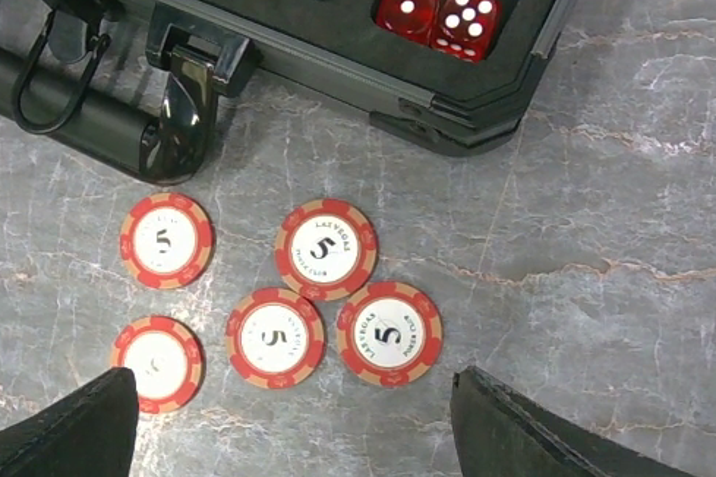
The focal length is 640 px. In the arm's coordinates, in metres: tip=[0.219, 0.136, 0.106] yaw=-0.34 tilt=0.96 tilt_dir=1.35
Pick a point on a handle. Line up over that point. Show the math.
Handle: pixel (154, 145)
Going straight down, the gripper lands at: (341, 367)
Offset right in the picture ≈ -0.067 m
Offset up in the picture ≈ 0.084 m
Picture right, in the arm's axes = (cos(yaw), sin(yaw)) = (cos(-0.34), sin(-0.34)) = (0.943, -0.333)
Picture up, in the arm's axes = (-sin(yaw), cos(yaw)) = (0.333, 0.943)
Move = offset right × picture right + offset up × picture up = -0.067 × (0.943, -0.333) + 0.084 × (0.333, 0.943) = (-0.035, 0.102) m
Target = tip + move = (0.219, 0.136) + (-0.035, 0.102) = (0.184, 0.238) m
Distance to move = √((-0.035)² + 0.102²) = 0.108 m
Lined up before moving (within 0.02 m)? 0.108 ≥ 0.02, so no
